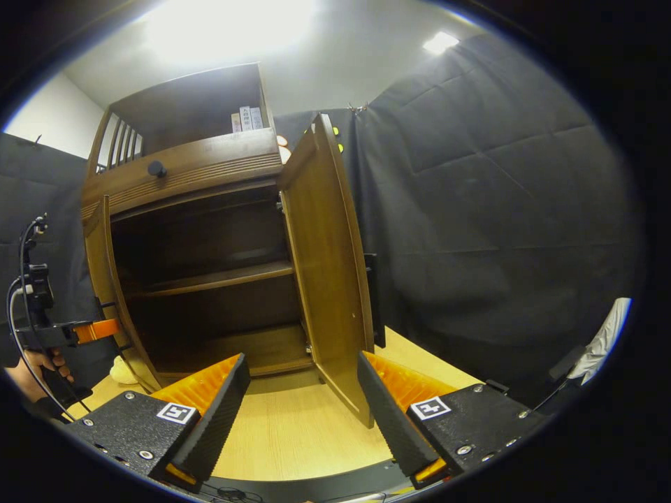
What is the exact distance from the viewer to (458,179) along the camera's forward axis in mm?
692

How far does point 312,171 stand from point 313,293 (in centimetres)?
24.4

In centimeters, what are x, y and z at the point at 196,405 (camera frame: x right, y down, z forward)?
(-6.1, 8.3, 6.6)

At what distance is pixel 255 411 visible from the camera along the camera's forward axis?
0.402m

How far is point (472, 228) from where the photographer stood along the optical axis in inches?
26.62

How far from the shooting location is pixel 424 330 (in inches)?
35.38

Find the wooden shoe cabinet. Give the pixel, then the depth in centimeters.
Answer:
(187, 168), 39.6 centimeters

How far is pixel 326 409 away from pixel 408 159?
1.059 meters

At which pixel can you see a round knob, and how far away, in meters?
(156, 168), 0.336 meters

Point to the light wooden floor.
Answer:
[285, 433]

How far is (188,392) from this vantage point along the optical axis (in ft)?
0.240

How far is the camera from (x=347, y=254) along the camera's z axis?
0.776ft

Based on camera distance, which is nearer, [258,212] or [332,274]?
[332,274]

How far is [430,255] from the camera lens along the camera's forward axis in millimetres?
857

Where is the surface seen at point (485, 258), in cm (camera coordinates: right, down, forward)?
(51.4, 2.4, 64.0)

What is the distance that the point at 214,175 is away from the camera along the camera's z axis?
1.363 feet

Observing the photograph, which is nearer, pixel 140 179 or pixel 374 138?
pixel 140 179

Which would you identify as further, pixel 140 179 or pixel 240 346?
pixel 240 346

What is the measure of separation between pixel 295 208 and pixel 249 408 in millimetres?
566

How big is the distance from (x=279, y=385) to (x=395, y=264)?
0.771 meters
